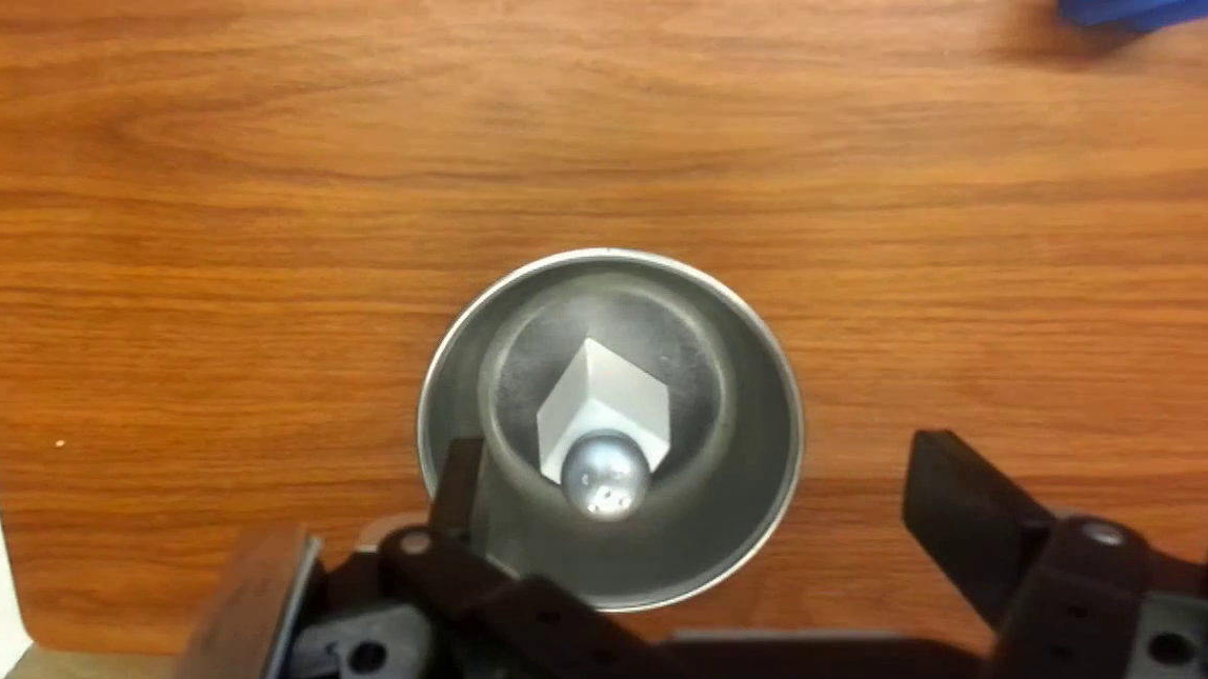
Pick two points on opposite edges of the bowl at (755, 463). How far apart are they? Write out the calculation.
True size ≈ 11.8 cm
Edges: (439, 345), (788, 503)
Size in the image = √((788 - 439)² + (503 - 345)²) = 383 px
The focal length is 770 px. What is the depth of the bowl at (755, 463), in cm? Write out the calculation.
Depth = focal length × true size / size in the image = 770 × 11.8 / 383 = 23.7 cm
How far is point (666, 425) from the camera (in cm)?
26.5
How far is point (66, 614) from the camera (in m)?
0.334
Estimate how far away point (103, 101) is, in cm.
27.1
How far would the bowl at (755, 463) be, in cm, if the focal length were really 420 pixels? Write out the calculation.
Depth = focal length × true size / size in the image = 420 × 11.8 / 383 = 12.9 cm
